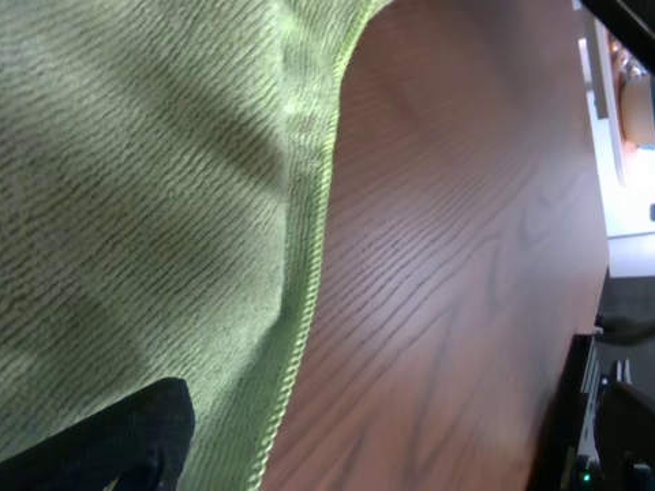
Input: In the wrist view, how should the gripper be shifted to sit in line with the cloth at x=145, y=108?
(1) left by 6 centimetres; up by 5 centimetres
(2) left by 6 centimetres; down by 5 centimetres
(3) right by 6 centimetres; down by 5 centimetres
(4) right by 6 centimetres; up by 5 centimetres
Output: (1) left by 6 centimetres; up by 5 centimetres
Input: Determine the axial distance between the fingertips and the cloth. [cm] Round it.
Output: 5 centimetres
